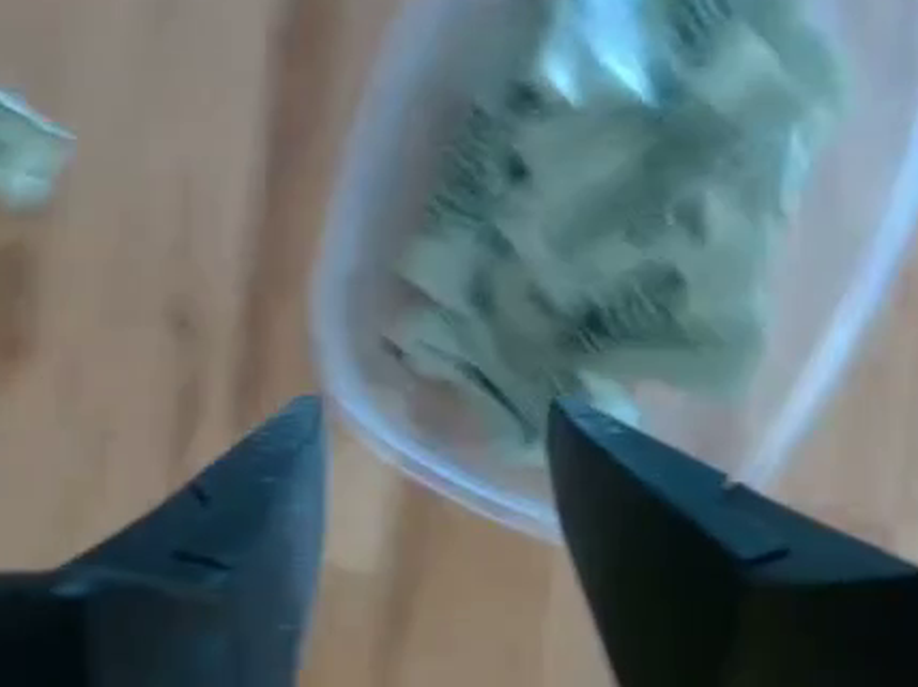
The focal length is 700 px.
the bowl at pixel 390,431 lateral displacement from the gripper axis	Left by 7 mm.
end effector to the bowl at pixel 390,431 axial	59 mm.
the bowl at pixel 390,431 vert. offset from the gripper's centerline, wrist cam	Down by 37 mm.
